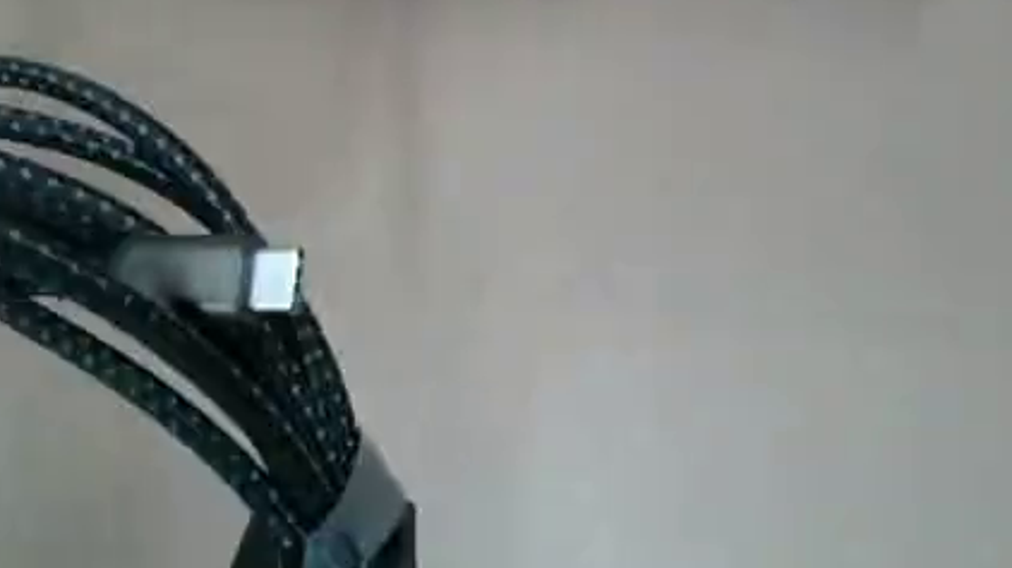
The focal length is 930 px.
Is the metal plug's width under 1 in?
Yes
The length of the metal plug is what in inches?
1.1
